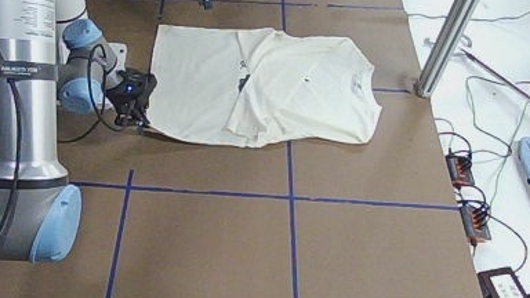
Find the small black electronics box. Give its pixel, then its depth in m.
(458, 166), 1.377 m
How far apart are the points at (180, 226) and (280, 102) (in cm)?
48.5
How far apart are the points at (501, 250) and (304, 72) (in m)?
0.707
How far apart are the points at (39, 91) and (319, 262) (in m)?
0.711
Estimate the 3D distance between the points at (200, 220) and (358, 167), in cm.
43.2
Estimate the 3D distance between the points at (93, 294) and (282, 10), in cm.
114.2
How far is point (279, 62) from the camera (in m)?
1.508
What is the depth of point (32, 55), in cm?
68.0
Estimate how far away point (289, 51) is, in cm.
154.2
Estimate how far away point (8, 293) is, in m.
1.089
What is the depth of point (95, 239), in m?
1.165
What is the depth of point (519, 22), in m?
1.811
